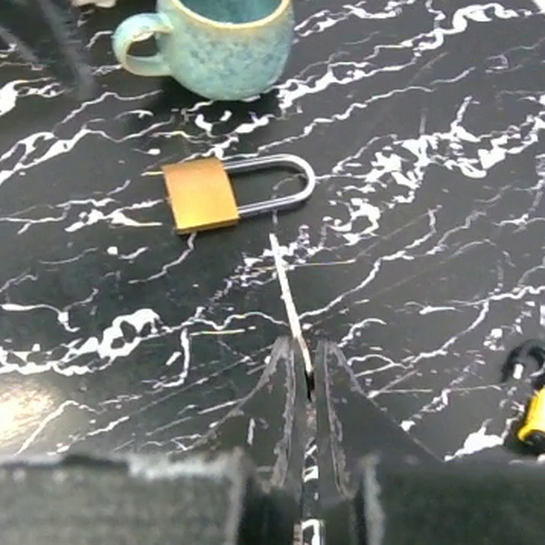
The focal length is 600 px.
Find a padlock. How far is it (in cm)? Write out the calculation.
Position in the image: (198, 184)
Opposite edges: (169, 200), (313, 174)
Size in the image = √((313 − 169)² + (200 − 174)²) = 146 px
Real size ≈ 11.5 cm
Distance = focal length × real size ÷ size in the image = 600 × 11.5 ÷ 146 = 47.3 cm
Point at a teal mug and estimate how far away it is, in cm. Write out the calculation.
Position in the image: (223, 25)
Opposite edges: (158, 0), (291, 44)
Size in the image = √((291 − 158)² + (44 − 0)²) = 140 px
Real size ≈ 10.2 cm
Distance = focal length × real size ÷ size in the image = 600 × 10.2 ÷ 140 = 43.7 cm
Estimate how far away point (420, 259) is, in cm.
46.7
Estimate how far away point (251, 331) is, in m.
0.416
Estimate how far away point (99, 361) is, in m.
0.388
